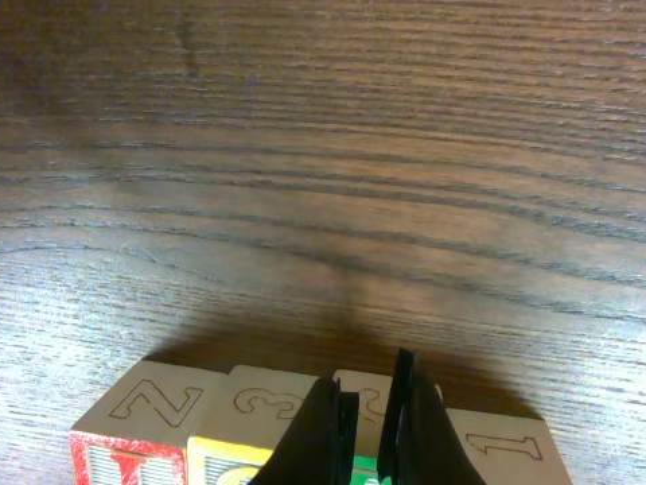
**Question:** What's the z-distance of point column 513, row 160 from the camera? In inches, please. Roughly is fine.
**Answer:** 4in

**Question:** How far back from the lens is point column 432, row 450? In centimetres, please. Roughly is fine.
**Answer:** 6cm

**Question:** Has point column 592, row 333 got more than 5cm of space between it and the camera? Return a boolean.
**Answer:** true

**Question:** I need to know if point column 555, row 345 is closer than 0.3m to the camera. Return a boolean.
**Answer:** true

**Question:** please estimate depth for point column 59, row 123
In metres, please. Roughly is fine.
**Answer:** 0.12m

